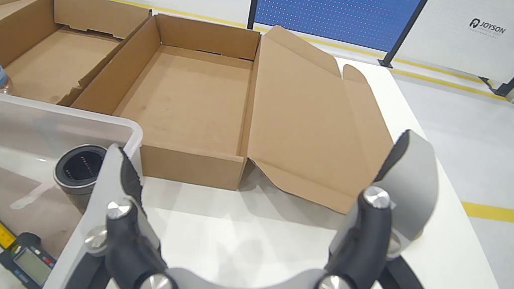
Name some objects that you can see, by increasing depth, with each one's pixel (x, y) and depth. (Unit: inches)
- black cylindrical container: [76, 172], 9.1 in
- open cardboard box: [207, 100], 16.2 in

